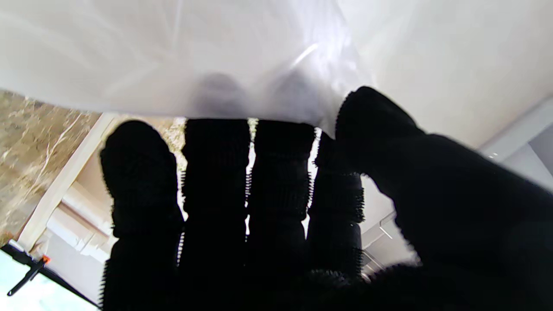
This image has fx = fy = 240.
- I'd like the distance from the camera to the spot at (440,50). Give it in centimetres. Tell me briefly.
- Estimated at 49.0 centimeters.
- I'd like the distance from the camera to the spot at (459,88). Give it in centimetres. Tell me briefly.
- Estimated at 51.1 centimeters.
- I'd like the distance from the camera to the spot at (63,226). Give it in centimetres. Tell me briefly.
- Estimated at 58.2 centimeters.
